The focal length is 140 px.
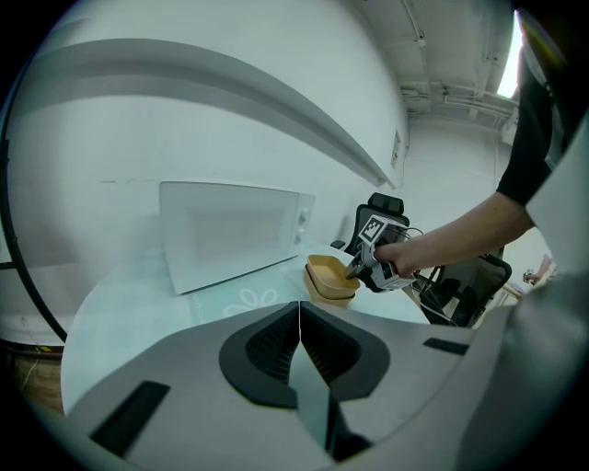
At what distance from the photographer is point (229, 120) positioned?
0.488m

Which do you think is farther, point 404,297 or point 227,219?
point 404,297

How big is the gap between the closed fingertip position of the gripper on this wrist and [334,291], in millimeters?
230

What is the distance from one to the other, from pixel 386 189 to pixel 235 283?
2.567 metres

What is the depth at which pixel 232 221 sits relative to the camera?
0.298 metres

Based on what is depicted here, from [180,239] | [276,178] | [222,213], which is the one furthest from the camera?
[276,178]

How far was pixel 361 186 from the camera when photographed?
1.518 metres

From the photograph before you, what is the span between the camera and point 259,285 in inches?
14.50

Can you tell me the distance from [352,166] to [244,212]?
1.337 meters

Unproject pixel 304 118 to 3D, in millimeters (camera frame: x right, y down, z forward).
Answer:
(51, -728, 717)

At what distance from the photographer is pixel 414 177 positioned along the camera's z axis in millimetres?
1991

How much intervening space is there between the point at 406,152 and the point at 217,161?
3.133 meters

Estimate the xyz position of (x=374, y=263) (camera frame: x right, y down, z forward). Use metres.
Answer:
(0.165, 0.061, 0.268)

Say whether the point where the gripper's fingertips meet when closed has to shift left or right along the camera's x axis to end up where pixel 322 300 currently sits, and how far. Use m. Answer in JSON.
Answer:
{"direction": "right", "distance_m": 0.056}

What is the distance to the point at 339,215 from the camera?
1397 mm

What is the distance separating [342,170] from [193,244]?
4.179 ft

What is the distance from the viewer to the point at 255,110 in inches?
21.17

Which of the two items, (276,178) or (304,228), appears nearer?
(304,228)

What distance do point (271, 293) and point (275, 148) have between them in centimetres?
72.4

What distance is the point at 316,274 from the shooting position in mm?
355

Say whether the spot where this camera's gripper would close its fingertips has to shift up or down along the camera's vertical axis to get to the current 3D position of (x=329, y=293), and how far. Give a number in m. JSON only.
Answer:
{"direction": "down", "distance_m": 0.089}

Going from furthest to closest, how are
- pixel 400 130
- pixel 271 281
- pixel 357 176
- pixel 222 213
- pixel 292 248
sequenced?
pixel 400 130 → pixel 357 176 → pixel 292 248 → pixel 271 281 → pixel 222 213

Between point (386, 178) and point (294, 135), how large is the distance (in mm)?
1721

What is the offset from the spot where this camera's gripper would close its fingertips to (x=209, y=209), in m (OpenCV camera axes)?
(-0.181, -0.104, 0.139)

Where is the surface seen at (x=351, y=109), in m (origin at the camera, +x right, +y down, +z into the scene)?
(0.391, -0.887, 0.751)

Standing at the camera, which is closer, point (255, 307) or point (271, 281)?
point (255, 307)

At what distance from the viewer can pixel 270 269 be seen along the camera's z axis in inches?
17.78
